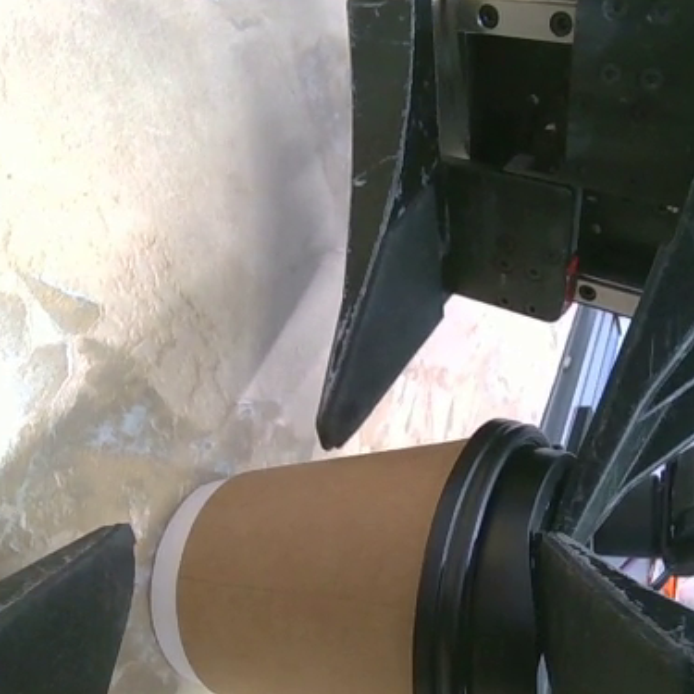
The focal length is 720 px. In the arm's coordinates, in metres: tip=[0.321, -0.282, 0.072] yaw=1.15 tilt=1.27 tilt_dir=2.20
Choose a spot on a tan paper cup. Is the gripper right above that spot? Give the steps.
Tan paper cup: pixel (289, 567)
Spot straight below the gripper: (112, 539)
Error right in the image ≈ 0.010 m
Error up in the image ≈ -0.005 m
Image right, in the arm's axes = (cos(yaw), sin(yaw)) = (cos(1.15), sin(1.15)) = (0.408, 0.913)
Image up, in the arm's axes = (-sin(yaw), cos(yaw)) = (-0.913, 0.408)
Move = error right * image right + error up * image up = 0.010 * (0.408, 0.913) + (-0.005) * (-0.913, 0.408) = (0.009, 0.007) m
Goal = tip + move = (0.321, -0.282) + (0.009, 0.007) = (0.330, -0.275) m
Length of the move = sqrt(0.009^2 + 0.007^2) = 0.011 m
Lined up (within 0.02 m)? 0.011 < 0.02, so yes
